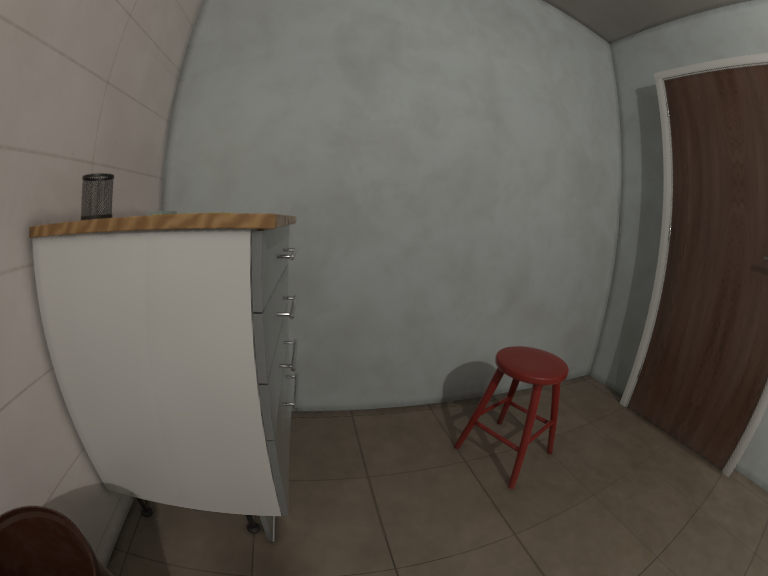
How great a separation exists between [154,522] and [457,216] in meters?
1.666

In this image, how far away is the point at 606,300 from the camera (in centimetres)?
168.1

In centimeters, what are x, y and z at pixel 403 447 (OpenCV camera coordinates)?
(8.2, 66.7, 115.1)

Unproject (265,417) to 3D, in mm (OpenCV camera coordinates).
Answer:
(-238, 261, 542)

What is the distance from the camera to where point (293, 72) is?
0.997 m

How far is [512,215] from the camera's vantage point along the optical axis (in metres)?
1.364

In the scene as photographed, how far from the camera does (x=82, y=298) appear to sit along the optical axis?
39.6cm

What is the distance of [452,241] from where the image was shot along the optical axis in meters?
1.321

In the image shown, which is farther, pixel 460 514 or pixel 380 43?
pixel 380 43

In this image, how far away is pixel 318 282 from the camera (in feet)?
4.024

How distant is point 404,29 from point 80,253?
147.0cm

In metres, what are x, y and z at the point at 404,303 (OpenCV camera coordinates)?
(0.090, 0.068, 1.334)

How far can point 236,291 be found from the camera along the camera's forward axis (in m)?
0.477

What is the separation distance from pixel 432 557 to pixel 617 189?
2.187 metres

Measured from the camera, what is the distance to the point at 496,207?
4.380 ft

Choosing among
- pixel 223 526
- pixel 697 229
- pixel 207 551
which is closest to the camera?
pixel 207 551

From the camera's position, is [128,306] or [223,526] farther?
[223,526]

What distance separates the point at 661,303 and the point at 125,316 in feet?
7.125

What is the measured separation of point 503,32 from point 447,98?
0.623 metres

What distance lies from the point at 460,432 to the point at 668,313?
131.6 cm

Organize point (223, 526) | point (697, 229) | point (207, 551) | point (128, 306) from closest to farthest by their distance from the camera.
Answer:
point (128, 306), point (207, 551), point (223, 526), point (697, 229)

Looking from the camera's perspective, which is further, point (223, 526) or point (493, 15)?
point (493, 15)

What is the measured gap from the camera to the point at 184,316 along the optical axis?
0.463 meters
